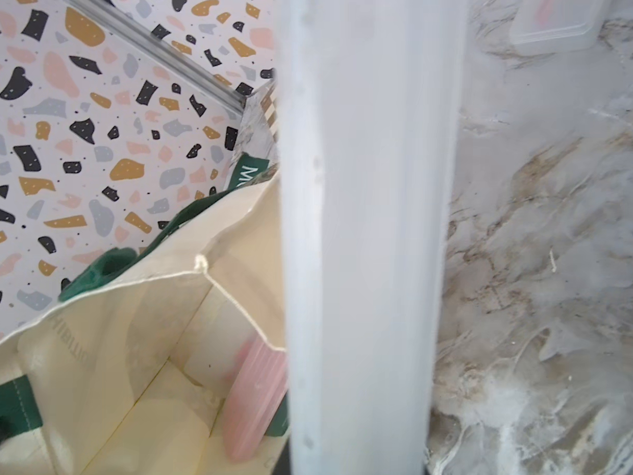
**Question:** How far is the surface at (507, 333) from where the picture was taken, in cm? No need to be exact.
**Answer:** 26 cm

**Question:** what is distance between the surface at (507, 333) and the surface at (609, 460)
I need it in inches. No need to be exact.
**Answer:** 3 in

